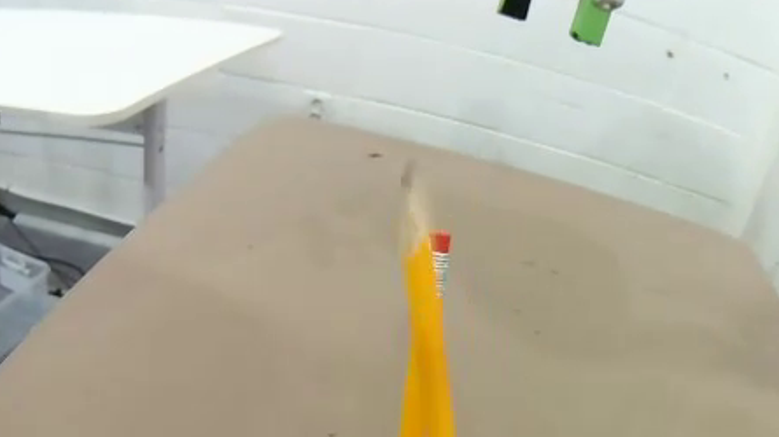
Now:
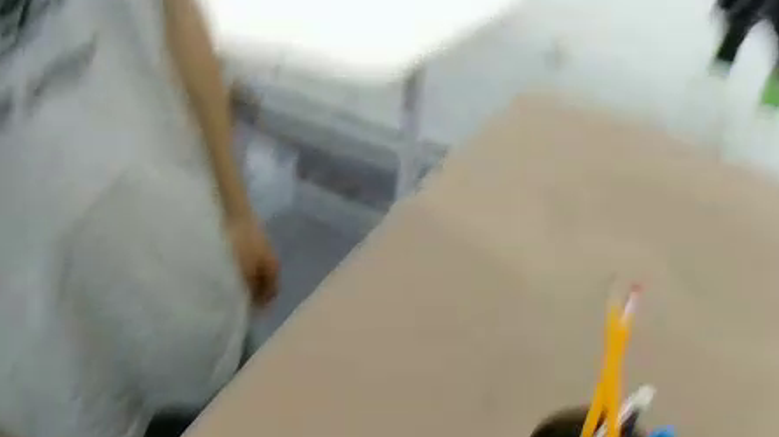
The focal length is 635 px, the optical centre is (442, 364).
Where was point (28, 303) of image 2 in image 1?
out of view
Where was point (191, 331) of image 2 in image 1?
out of view
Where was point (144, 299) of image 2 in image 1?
out of view
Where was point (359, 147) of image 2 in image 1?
hidden
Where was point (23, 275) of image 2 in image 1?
out of view
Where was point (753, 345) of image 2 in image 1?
[604, 372]
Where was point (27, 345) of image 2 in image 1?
out of view
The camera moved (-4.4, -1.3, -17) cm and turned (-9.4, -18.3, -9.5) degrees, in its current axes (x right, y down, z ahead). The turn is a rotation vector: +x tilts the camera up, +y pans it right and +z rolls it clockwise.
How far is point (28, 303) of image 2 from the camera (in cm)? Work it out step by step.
Match in image 1: out of view, so can't triangulate
Depth by eye ≈ 39.5 cm
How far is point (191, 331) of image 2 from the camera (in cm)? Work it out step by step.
Match in image 1: out of view, so can't triangulate
Depth by eye ≈ 54.9 cm
